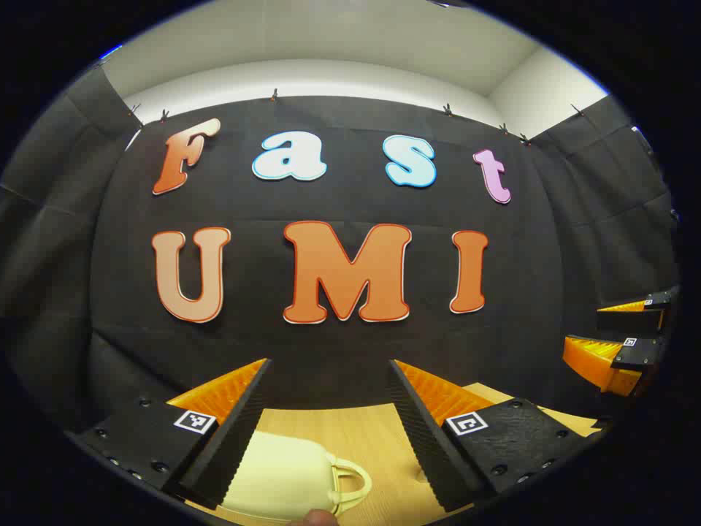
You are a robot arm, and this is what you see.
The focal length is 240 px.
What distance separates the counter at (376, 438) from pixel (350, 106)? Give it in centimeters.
Roughly 138.9 cm.

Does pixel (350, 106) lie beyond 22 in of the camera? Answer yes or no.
Yes.

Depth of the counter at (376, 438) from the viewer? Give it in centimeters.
Roughly 56.0 cm.

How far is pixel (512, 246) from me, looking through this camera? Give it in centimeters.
Roughly 82.5 cm.

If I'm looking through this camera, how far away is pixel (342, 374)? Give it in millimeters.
Roughly 684 mm.

